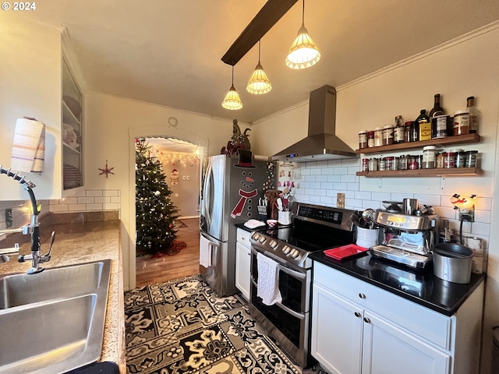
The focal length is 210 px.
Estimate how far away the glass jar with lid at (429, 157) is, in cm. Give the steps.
Opposite edges: (429, 145), (428, 168)
Actual size ≈ 15.7 cm
Size in pixels = √((429 - 428)² + (168 - 145)²) = 23 px
Distance from the camera = focal length · actual size / size in pixels = 210 · 15.7 / 23 = 143.3 cm
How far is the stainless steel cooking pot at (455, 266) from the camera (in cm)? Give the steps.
Opposite edges: (452, 243), (452, 283)
Actual size ≈ 22.0 cm
Size in pixels = 283 - 243 = 40 px
Distance from the camera = focal length · actual size / size in pixels = 210 · 22.0 / 40 = 115.5 cm
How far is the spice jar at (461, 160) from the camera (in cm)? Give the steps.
Opposite edges: (460, 150), (460, 167)
Actual size ≈ 10.7 cm
Size in pixels = 167 - 150 = 17 px
Distance from the camera = focal length · actual size / size in pixels = 210 · 10.7 / 17 = 132.2 cm
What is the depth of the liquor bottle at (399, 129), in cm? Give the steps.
Opposite edges: (399, 115), (398, 143)
Actual size ≈ 21.4 cm
Size in pixels = √((399 - 398)² + (143 - 115)²) = 28 px
Distance from the camera = focal length · actual size / size in pixels = 210 · 21.4 / 28 = 160.5 cm
